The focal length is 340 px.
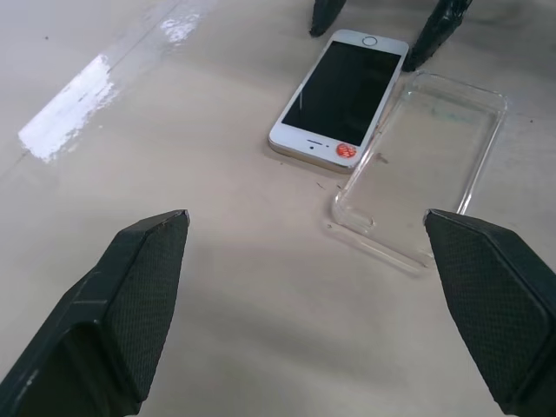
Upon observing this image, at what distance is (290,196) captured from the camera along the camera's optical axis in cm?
17.5

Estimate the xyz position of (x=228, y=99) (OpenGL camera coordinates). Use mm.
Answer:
(-31, 69, -213)

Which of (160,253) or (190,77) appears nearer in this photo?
(160,253)

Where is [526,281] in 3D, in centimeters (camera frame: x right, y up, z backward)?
(4.5, -1.3, -6.2)

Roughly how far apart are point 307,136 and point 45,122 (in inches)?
6.71

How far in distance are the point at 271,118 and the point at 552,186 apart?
0.15 meters

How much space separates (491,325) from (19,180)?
0.23 metres

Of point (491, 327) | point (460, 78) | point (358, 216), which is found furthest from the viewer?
point (460, 78)

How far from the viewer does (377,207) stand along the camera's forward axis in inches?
6.62

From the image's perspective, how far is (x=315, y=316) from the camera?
0.14m

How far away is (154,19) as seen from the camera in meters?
0.27

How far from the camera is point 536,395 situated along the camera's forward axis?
0.06 metres

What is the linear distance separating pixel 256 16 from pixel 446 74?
0.471 feet

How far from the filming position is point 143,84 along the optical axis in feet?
0.75

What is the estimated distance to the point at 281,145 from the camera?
0.618 feet

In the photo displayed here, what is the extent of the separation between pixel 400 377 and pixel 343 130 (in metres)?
0.13

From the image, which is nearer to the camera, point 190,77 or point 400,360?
point 400,360

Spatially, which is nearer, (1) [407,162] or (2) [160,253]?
(2) [160,253]

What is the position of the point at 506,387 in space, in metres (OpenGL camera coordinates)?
(0.044, -0.035, -0.065)

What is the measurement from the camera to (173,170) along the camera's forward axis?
0.616ft

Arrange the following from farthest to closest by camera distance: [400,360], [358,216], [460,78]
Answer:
[460,78]
[358,216]
[400,360]

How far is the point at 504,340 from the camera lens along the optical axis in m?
0.07

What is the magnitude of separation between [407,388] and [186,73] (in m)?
0.22
